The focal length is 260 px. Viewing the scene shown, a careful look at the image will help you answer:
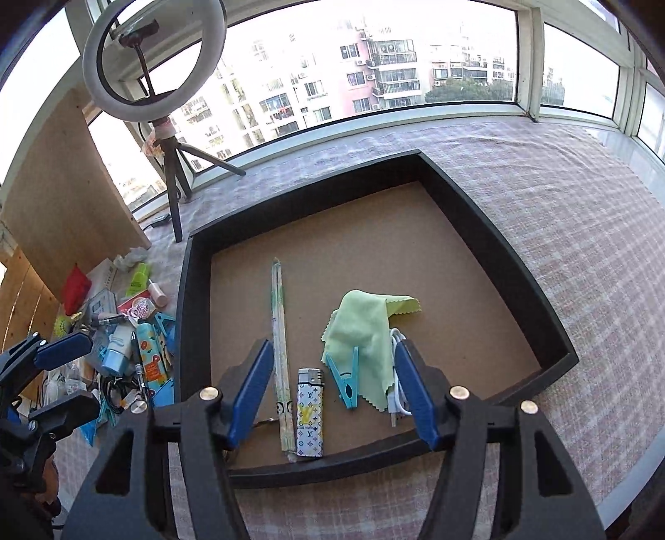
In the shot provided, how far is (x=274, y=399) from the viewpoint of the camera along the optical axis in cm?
21.8

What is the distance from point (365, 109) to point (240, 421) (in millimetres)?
568

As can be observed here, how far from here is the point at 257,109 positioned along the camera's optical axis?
42.1 centimetres

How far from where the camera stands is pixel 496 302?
0.22 m

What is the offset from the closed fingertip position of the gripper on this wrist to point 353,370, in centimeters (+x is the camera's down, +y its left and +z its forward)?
(4.4, -1.7, 8.1)

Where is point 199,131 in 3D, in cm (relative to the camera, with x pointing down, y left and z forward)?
(-30.9, 28.3, 42.4)

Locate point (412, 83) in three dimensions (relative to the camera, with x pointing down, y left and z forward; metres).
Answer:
(-0.413, -0.170, 0.411)

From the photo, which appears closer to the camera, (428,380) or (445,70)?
(428,380)

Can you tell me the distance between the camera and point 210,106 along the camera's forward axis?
0.39 m

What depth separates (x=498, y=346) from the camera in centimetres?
19.6

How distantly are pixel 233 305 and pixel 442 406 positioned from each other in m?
0.27

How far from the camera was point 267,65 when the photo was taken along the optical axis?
0.35m

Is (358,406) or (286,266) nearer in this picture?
(358,406)

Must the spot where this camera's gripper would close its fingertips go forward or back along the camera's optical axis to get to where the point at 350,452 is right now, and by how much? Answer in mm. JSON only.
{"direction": "forward", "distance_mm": 36}

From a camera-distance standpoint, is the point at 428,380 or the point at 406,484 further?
the point at 406,484

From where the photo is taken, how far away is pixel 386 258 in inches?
10.98

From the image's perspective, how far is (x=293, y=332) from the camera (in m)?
0.25

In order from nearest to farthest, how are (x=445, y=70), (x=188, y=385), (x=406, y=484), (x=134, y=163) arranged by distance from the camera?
1. (x=406, y=484)
2. (x=188, y=385)
3. (x=445, y=70)
4. (x=134, y=163)

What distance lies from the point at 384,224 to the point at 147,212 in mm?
570

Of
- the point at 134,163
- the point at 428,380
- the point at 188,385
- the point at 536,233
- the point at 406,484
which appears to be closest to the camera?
the point at 428,380

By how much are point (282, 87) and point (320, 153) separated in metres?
0.17

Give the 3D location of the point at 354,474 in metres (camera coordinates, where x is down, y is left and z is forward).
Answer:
(0.132, -0.014, 0.133)

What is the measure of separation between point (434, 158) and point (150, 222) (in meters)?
0.62

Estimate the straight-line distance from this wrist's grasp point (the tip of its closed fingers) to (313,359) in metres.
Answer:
0.11

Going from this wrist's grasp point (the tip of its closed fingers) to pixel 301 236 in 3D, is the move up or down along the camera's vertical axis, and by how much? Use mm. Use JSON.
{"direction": "up", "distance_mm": 89}

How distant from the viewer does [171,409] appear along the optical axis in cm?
6.6

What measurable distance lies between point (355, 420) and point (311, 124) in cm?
52.8
